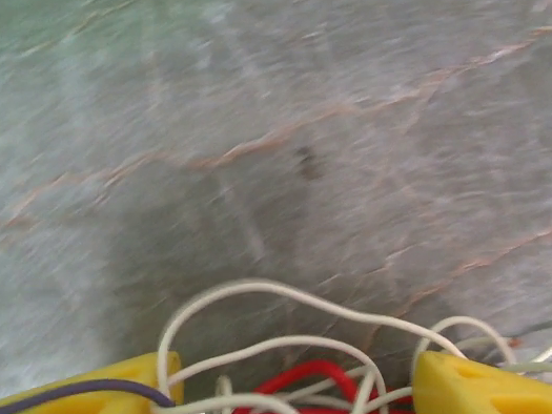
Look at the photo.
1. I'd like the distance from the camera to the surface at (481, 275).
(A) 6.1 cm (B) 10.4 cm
B
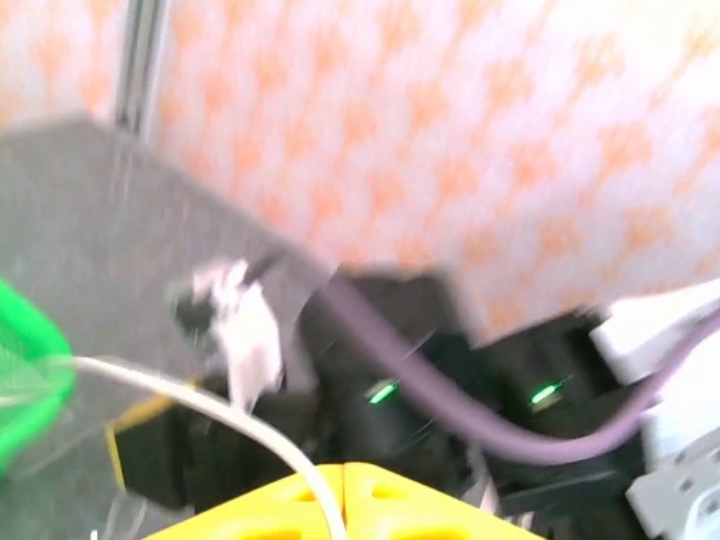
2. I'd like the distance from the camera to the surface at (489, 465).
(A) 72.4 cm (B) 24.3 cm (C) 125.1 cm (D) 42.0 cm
B
